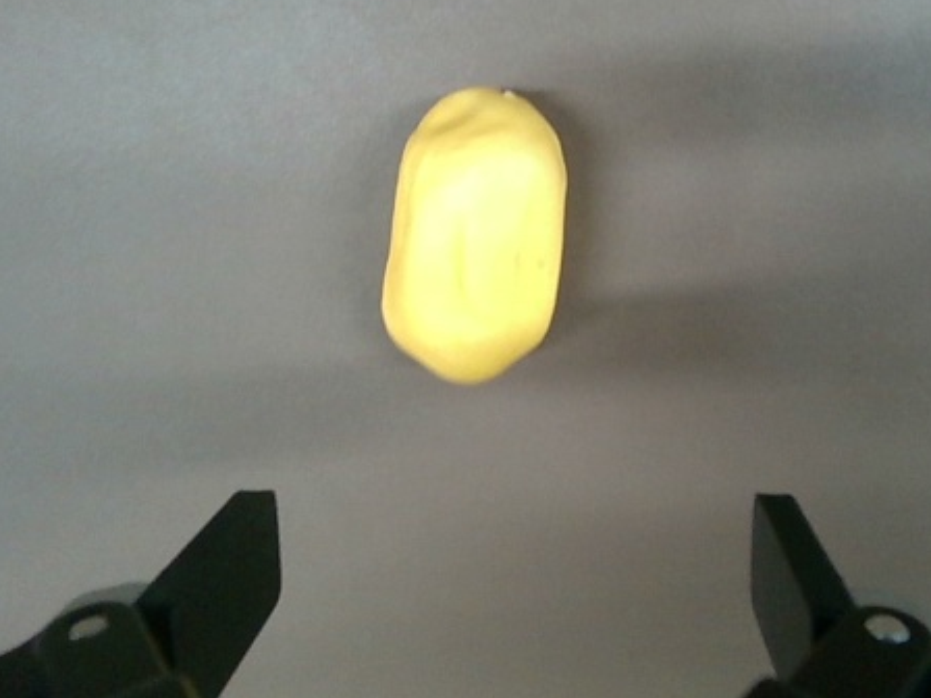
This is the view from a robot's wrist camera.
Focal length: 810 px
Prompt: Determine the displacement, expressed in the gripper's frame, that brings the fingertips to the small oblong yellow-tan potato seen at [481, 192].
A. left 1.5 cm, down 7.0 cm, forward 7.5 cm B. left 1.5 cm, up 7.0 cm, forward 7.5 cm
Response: B

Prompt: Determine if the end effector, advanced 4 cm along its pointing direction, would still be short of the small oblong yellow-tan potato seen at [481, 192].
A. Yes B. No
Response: A

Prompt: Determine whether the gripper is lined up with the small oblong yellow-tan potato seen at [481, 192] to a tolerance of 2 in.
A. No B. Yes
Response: A

